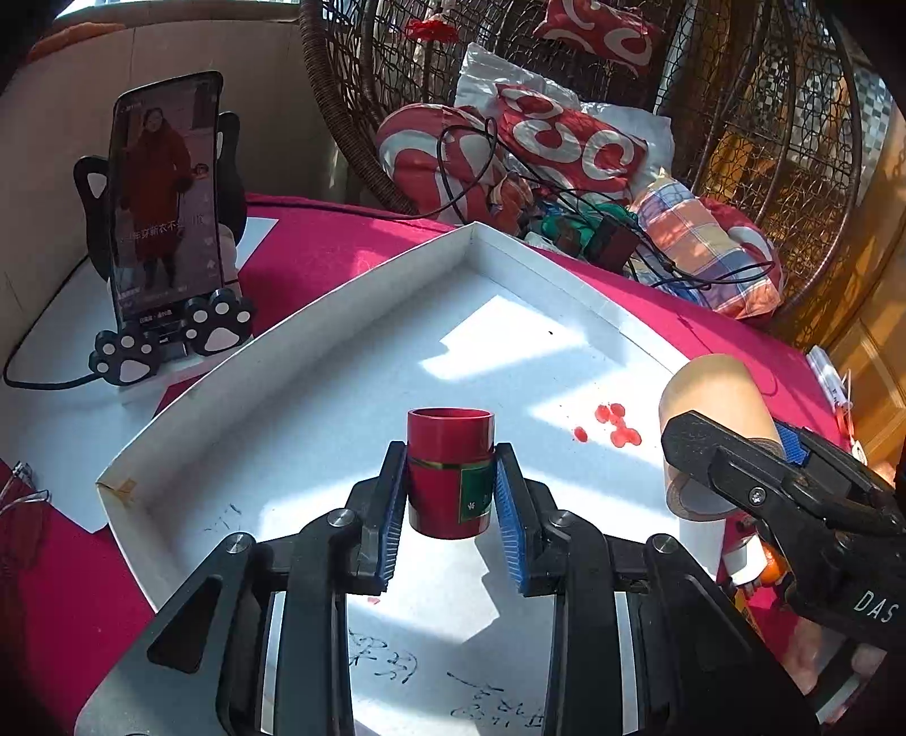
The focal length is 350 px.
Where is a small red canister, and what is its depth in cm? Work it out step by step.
Position in the image: (451, 443)
Edge pixels: (410, 473), (494, 473)
Apparent span = 494 - 410 = 84 px
Real span ~ 2.6 cm
Depth = focal length * real span / apparent span = 350 * 2.6 / 84 = 10.8 cm
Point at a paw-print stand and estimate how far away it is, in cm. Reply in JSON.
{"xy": [215, 325], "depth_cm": 14.7}
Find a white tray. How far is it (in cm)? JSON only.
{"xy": [470, 317], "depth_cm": 23.7}
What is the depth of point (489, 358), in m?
0.218
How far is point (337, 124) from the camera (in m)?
0.264
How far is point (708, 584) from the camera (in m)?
0.048
